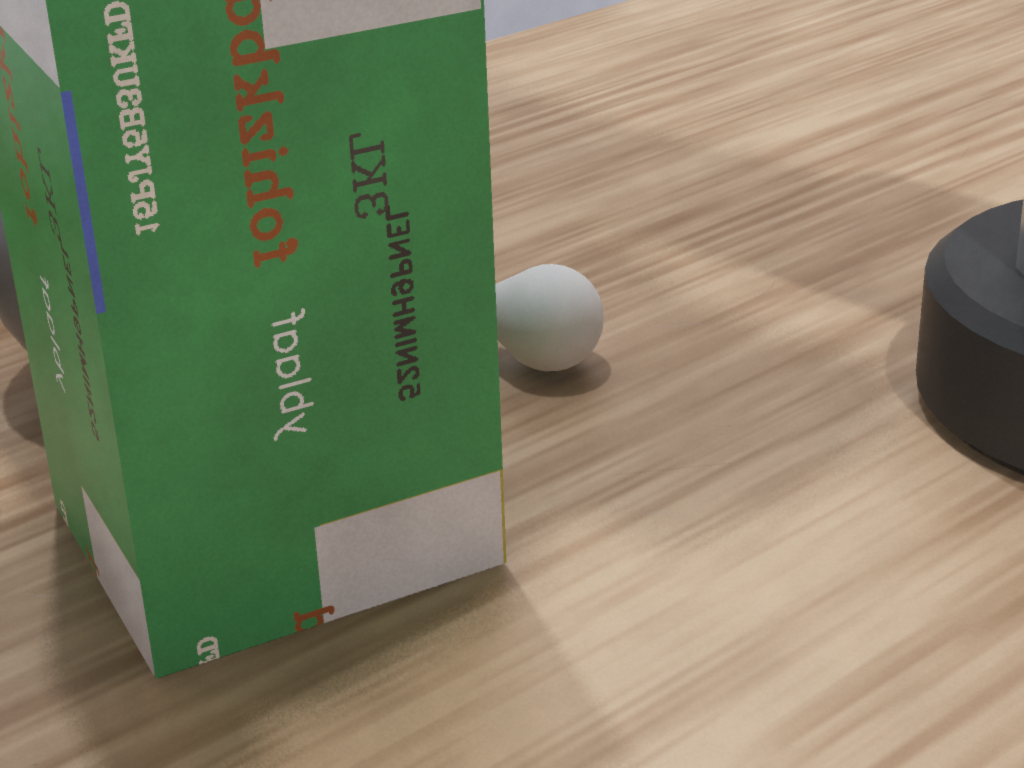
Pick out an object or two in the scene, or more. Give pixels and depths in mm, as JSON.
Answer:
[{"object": "bulb", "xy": [548, 317], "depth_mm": 421}]

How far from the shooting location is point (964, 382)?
390 mm

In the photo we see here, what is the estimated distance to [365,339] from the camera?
325 millimetres

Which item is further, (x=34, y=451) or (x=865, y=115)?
(x=865, y=115)

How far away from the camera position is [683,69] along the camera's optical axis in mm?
631

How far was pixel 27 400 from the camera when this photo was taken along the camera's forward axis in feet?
1.420

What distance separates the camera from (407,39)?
303mm

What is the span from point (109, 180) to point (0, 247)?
4.96 inches

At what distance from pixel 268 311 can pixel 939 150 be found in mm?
307

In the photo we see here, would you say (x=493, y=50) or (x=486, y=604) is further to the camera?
(x=493, y=50)

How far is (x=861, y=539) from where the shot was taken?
14.53 inches

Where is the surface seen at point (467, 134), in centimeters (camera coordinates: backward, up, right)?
(-31.7, 4.5, -0.8)

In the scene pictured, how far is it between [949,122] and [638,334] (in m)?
0.181

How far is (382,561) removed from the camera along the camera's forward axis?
1.144 feet

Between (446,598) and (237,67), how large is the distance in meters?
0.119

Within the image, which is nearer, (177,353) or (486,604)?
(177,353)

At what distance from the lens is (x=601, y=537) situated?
373 mm

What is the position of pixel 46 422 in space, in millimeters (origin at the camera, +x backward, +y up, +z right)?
(-372, -8, -98)
